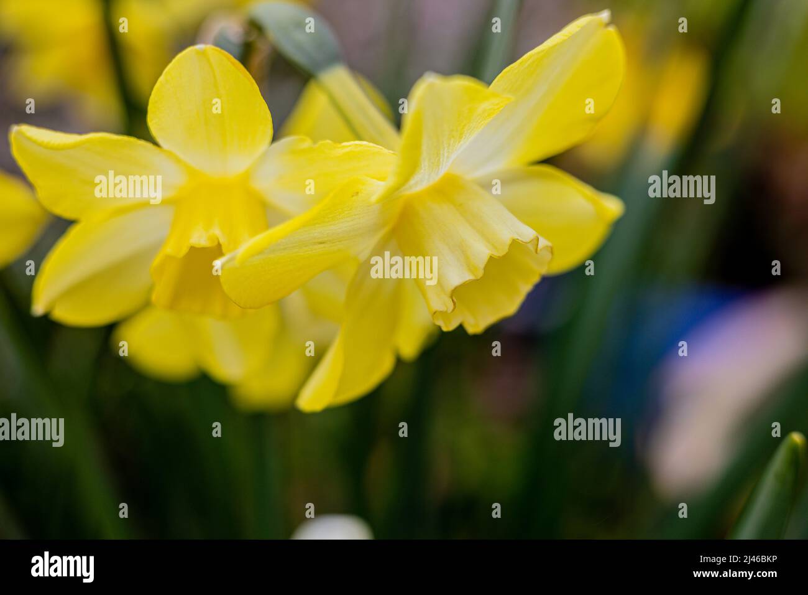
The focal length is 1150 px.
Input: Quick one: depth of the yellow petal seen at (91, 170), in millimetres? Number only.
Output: 217
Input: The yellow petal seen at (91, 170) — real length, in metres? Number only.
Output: 0.032
